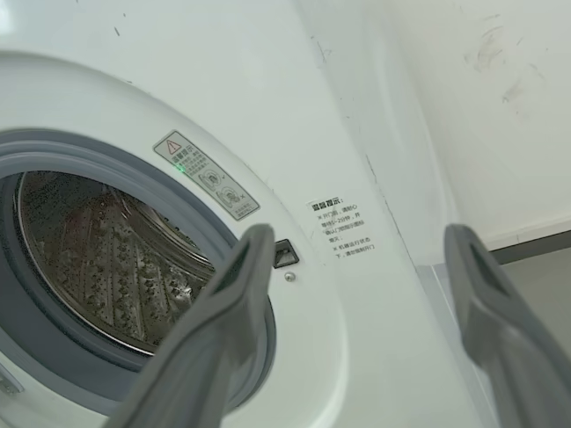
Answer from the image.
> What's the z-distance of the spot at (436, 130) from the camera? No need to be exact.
approximately 85 centimeters
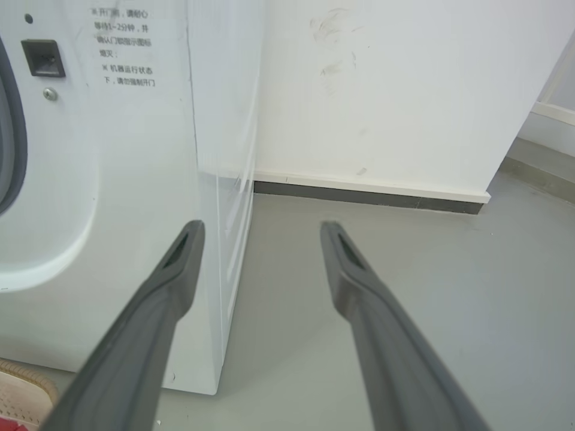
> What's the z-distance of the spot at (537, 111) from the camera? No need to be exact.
approximately 124 centimeters
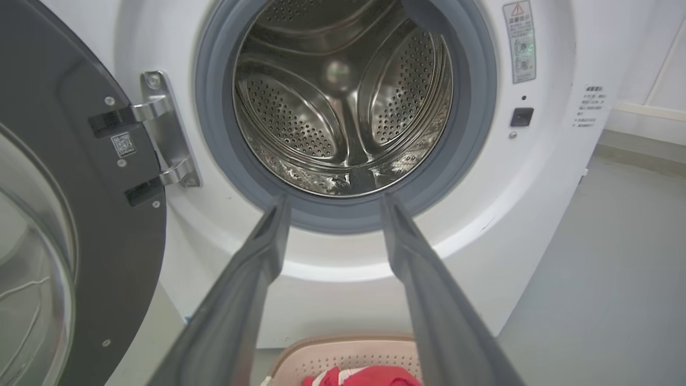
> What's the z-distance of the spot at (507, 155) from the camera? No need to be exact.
approximately 34 centimeters
